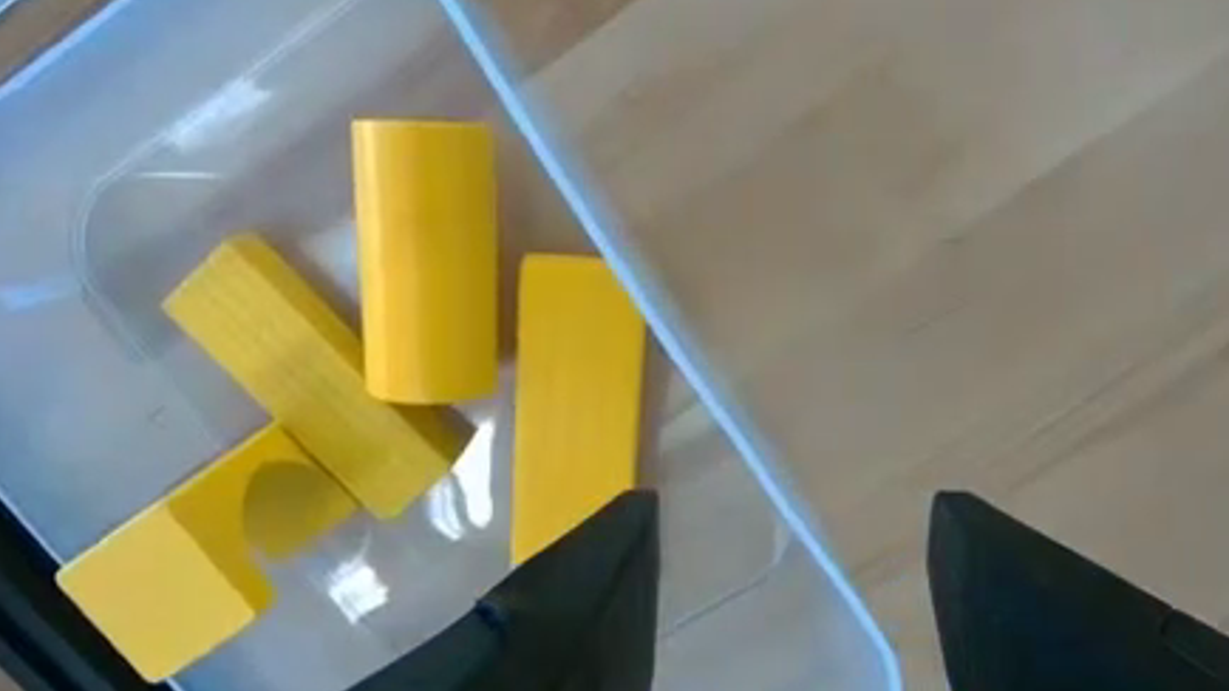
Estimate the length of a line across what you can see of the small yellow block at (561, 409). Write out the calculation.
True size ~ 2.9 cm
Endpoints: (518, 408), (639, 412)
Size in the image = sqrt((639 - 518)**2 + (412 - 408)**2) = 121 px
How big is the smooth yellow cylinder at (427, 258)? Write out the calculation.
True size ~ 6.0 cm
Endpoints: (422, 123), (434, 403)
Size in the image = sqrt((434 - 422)**2 + (403 - 123)**2) = 280 px
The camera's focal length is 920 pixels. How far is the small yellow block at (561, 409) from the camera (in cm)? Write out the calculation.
Distance from the camera = focal length * true size / size in the image = 920 * 2.9 / 121 = 22.0 cm
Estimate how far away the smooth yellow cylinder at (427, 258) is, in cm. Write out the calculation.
Distance from the camera = focal length * true size / size in the image = 920 * 6.0 / 280 = 19.7 cm
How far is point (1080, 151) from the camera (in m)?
0.22
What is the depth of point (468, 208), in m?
0.20
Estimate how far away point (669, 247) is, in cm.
22.8
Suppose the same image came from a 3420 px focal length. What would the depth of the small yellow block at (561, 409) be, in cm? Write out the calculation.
Distance from the camera = focal length * true size / size in the image = 3420 * 2.9 / 121 = 82.0 cm
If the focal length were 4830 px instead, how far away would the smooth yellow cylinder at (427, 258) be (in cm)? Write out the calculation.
Distance from the camera = focal length * true size / size in the image = 4830 * 6.0 / 280 = 103.5 cm
